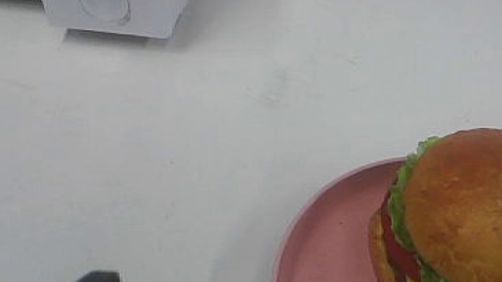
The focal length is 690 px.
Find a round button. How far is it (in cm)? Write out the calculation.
Position in the image: (103, 2)
Opposite edges: (80, 2), (128, 2)
Span in pixels = 128 − 80 = 48 px
Real span ≈ 3.5 cm
Distance = focal length × real span / span in pixels = 690 × 3.5 / 48 = 50.3 cm
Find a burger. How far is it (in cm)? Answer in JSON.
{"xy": [486, 212], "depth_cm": 32.8}
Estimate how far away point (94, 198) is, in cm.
43.1
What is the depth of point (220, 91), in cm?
50.3
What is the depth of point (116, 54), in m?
0.52
